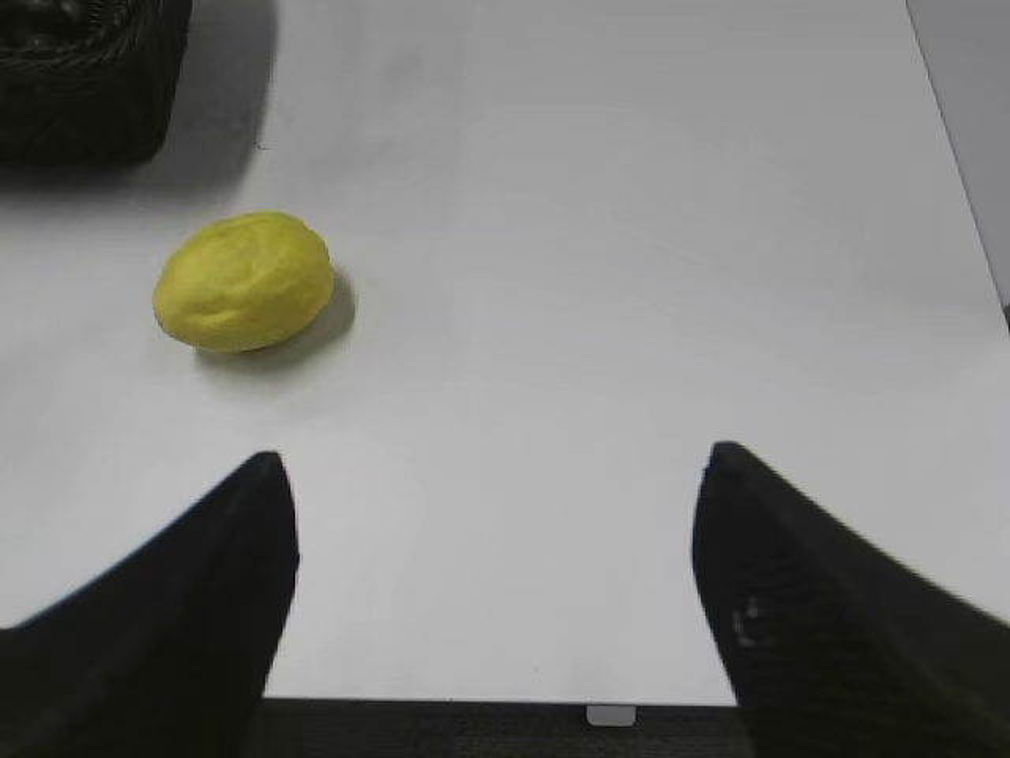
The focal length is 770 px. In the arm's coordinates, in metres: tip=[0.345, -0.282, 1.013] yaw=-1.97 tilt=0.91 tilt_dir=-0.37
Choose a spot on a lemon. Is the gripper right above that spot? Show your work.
Lemon: pixel (245, 283)
Where the gripper would land: (515, 664)
Gap right in the picture ~ -0.114 m
Gap up in the picture ~ 0.153 m
Picture right, in the arm's axes = (cos(yaw), sin(yaw)) = (cos(-1.97), sin(-1.97)) = (-0.389, -0.921)
Picture up, in the arm's axes = (-sin(yaw), cos(yaw)) = (0.921, -0.389)
Move = gap right * picture right + gap up * picture up = -0.114 * (-0.389, -0.921) + 0.153 * (0.921, -0.389) = (0.185, 0.045) m
Target = tip + move = (0.345, -0.282) + (0.185, 0.045) = (0.530, -0.237) m
Distance to move = sqrt(0.185**2 + 0.045**2) = 0.190 m
Lined up (within 0.02 m)? 0.190 >= 0.02, so no
